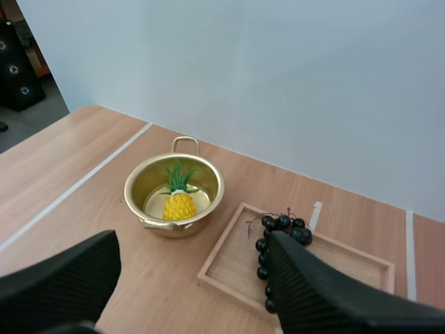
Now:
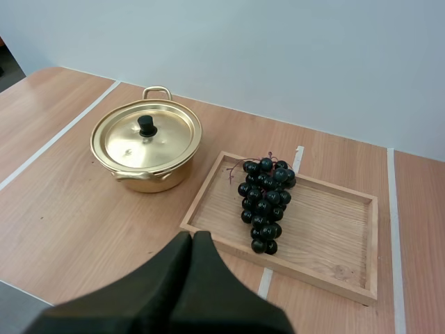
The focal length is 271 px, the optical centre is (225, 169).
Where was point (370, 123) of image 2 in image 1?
[389, 185]
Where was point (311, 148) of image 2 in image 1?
[329, 204]
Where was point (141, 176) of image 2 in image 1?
[166, 227]
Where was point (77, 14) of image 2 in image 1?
[122, 65]
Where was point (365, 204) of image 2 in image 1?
[381, 270]
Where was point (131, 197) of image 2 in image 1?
[153, 240]
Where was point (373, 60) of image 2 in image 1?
[392, 130]
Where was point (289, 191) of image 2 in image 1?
[305, 249]
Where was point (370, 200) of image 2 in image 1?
[387, 267]
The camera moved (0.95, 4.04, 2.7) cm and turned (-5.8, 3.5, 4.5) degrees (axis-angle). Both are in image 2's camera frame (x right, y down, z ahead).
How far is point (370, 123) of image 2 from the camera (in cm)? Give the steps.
Match in image 1: (389, 185)
Lens distortion: small
Without the rotation = (389, 185) rotated by (5.8, -3.5, -4.5) degrees = (367, 146)
Parallax in y = 146 - 123 = 23 px
Pixels from centre = 146 - 169 = -23 px
Depth = (focal length × move down - pixels from centre × move ahead) / parallax = (271 × 4.04 - (-23) × 2.7) / 23 = (1094.84 - (-62.1)) / 23 = 1156.94 / 23 = 50.3 cm
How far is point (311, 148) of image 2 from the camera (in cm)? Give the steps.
Match in image 1: (329, 204)
Lens distortion: small
Without the rotation = (329, 204) rotated by (5.8, -3.5, -4.5) degrees = (311, 169)
Parallax in y = 169 - 148 = 21 px
Pixels from centre = 169 - 169 = 0 px
Depth = (focal length × move down - pixels from centre × move ahead) / parallax = (271 × 4.04 - 0 × 2.7) / 21 = (1094.84 - 0) / 21 = 1094.84 / 21 = 52.1 cm
